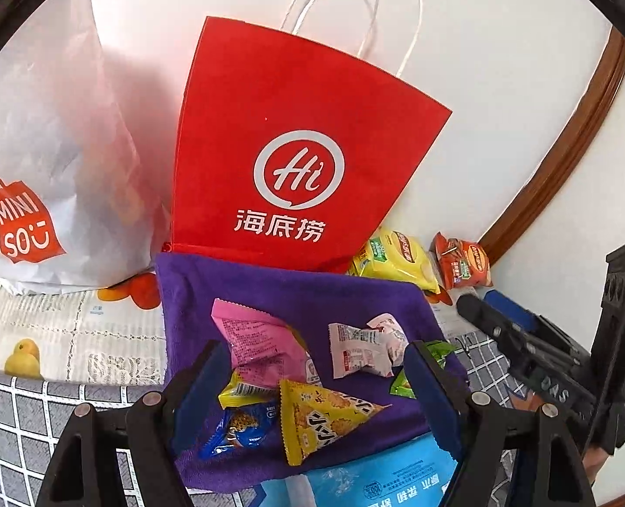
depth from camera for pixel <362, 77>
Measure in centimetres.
18 centimetres
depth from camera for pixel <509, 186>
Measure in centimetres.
48 centimetres
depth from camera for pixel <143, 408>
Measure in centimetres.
6 centimetres
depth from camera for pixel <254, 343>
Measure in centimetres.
20 centimetres
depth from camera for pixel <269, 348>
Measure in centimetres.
20 centimetres
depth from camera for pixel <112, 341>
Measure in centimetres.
20 centimetres
